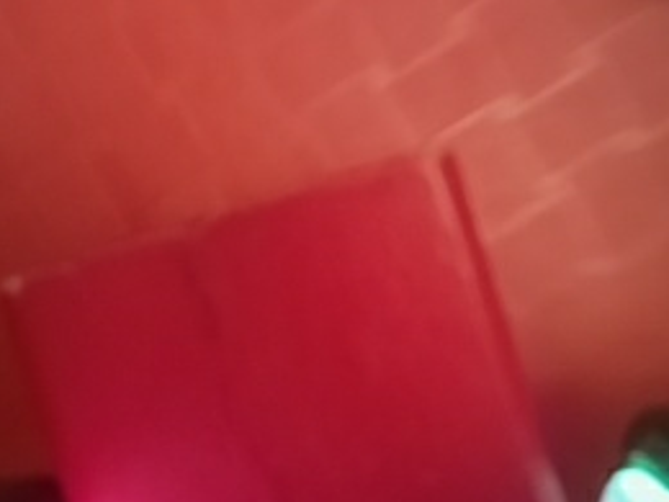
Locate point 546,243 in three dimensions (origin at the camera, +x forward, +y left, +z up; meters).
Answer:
(0.095, -0.024, 0.001)

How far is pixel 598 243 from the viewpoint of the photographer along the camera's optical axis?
0.095m

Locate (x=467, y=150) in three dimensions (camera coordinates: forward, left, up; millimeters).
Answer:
(95, -15, 11)

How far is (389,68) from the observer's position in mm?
94

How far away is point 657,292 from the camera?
9.5 centimetres

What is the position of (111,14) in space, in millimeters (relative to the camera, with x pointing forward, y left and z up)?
(93, 24, 26)

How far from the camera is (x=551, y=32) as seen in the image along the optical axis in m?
0.095

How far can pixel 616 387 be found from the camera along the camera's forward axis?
0.096m

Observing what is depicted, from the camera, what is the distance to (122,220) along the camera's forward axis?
9.3cm

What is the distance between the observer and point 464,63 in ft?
0.310

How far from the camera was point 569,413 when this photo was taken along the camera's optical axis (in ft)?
0.314

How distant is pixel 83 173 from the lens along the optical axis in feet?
0.305
